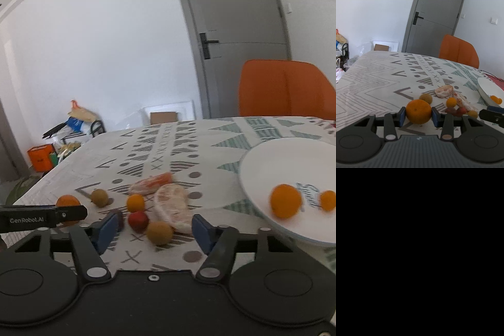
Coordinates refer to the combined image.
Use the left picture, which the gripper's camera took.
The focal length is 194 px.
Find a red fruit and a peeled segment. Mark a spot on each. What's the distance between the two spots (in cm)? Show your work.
Red fruit: at (138, 219), depth ~ 20.8 cm
Peeled segment: at (173, 206), depth ~ 21.8 cm
Gap in the image plane ~ 4.1 cm
Depth gap = 21.8 - 20.8 = 1.0 cm
Straight-line distance = sqrt(gap in the image plane**2 + depth gap**2) = sqrt(4.1**2 + 1.0**2) = 4.2 cm
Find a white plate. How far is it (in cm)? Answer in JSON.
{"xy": [267, 165], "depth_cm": 23.3}
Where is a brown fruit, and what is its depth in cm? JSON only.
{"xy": [159, 232], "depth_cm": 18.7}
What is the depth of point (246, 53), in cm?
123.5
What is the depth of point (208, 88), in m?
1.49
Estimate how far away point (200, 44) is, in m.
1.30
